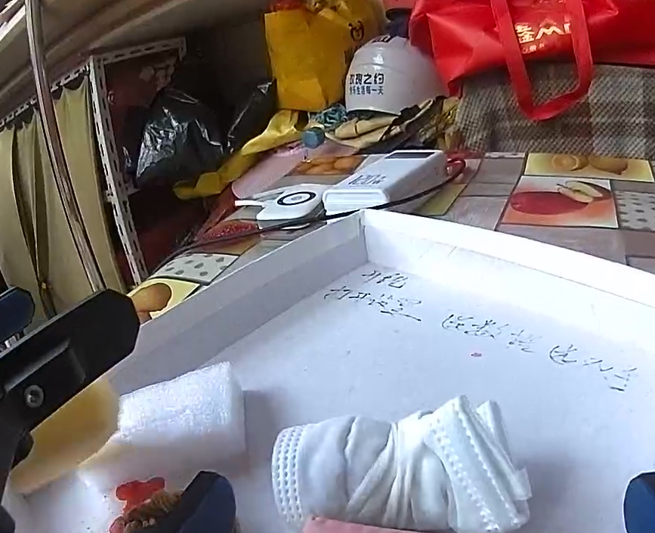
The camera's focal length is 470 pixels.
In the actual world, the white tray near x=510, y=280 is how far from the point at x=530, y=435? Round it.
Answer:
Roughly 11 cm in a straight line.
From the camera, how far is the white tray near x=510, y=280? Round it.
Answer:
The camera is 26 cm from the white tray near x=510, y=280.
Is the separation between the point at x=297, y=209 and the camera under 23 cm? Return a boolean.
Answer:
False
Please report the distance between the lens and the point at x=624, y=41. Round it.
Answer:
Estimated at 52 cm.
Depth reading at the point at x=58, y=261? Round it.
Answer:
125 cm, roughly.
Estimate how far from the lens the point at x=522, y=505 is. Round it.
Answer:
Looks like 12 cm.
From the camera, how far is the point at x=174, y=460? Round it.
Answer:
Maybe 19 cm.
